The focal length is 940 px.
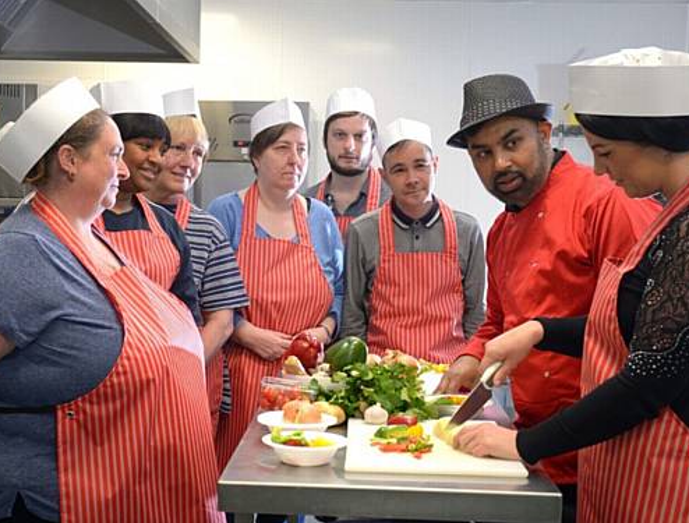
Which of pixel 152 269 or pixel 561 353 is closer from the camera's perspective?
pixel 561 353

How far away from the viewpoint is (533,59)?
6246 millimetres

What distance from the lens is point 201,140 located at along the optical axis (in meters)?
2.81

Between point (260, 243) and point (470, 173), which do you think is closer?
point (260, 243)

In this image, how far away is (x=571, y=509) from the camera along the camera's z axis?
1938 millimetres

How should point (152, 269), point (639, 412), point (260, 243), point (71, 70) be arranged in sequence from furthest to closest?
point (71, 70), point (260, 243), point (152, 269), point (639, 412)

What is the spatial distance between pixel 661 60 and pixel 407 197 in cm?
135

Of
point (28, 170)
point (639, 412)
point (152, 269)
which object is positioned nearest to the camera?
point (639, 412)

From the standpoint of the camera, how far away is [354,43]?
6.22 meters

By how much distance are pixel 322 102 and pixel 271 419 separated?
15.1ft

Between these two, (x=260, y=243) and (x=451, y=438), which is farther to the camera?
(x=260, y=243)

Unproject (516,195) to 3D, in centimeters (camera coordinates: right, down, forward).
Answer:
(37, -14, 206)

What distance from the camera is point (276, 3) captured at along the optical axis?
20.3 ft

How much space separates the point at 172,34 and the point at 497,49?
3423 millimetres

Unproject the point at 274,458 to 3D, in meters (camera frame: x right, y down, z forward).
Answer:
(-0.12, 0.34, 1.62)

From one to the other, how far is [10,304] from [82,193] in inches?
11.7

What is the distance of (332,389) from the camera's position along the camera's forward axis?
6.71 feet

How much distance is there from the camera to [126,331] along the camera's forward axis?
1.74m

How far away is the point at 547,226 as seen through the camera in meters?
1.99

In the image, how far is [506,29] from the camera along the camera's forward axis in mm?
6257

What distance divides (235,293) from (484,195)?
3930mm

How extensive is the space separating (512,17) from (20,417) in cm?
523

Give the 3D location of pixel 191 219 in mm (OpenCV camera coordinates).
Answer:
(-434, -119, 2650)
